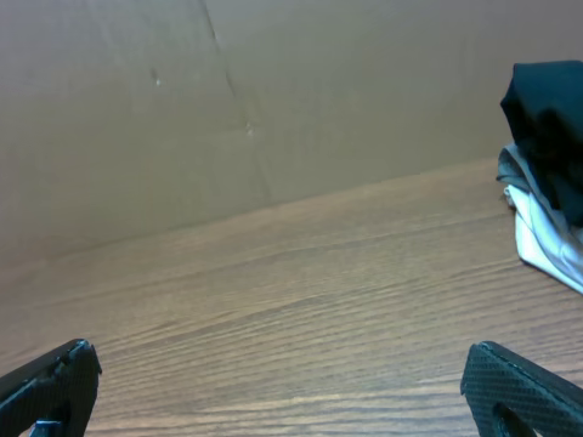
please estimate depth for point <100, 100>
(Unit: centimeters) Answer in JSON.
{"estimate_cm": 56.6}
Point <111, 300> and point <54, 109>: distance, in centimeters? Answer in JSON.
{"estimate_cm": 30.0}
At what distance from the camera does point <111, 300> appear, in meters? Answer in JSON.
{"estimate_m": 0.517}
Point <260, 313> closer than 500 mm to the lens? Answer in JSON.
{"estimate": true}
